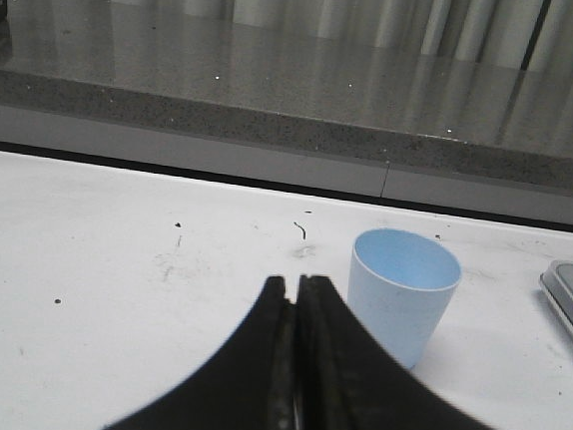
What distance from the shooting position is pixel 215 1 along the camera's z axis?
42.38 inches

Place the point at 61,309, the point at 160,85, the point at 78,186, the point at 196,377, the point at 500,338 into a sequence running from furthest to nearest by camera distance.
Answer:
the point at 160,85
the point at 78,186
the point at 500,338
the point at 61,309
the point at 196,377

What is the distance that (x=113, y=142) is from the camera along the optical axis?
57.9 cm

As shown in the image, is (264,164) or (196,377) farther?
(264,164)

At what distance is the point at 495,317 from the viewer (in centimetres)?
42.6

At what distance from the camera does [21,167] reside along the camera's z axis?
0.553 m

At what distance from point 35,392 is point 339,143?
379 millimetres

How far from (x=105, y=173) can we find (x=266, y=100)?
0.668 feet

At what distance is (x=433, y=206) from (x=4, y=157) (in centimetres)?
50.3

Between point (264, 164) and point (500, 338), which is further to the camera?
point (264, 164)

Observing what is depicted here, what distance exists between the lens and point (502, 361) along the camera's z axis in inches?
14.88

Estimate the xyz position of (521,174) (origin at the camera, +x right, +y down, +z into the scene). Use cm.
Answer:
(27.0, -4.7, 55.8)

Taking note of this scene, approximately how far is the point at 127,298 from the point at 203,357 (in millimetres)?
85

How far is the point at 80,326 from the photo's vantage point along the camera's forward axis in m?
0.353

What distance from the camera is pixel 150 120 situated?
0.557m

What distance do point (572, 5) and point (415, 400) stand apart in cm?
123.0

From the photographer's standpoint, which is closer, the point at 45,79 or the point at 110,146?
the point at 45,79

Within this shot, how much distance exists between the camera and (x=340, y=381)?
75 mm

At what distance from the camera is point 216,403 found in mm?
67

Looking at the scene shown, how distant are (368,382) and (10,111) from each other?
1.992 feet

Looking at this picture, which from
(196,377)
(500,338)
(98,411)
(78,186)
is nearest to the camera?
(196,377)

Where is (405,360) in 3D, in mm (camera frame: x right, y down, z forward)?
(83, 101, 343)

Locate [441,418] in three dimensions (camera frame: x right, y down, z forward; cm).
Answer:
(2.0, 2.6, 6.4)
